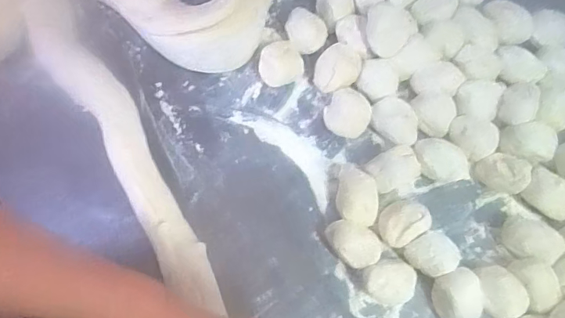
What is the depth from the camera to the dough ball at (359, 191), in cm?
49.6
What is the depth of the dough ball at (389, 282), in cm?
46.4
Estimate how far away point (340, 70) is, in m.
0.512
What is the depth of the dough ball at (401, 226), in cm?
48.4
